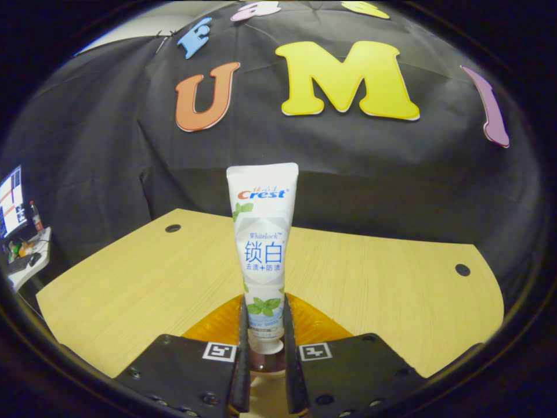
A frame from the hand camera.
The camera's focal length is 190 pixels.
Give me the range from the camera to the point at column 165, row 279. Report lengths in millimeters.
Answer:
332
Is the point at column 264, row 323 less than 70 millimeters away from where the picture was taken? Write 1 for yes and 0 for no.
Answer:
0
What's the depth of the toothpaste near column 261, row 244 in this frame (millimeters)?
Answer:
101
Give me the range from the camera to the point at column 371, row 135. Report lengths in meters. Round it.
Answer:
0.40
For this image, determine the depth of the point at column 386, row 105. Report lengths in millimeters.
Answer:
351
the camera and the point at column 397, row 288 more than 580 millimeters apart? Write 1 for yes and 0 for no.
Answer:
0
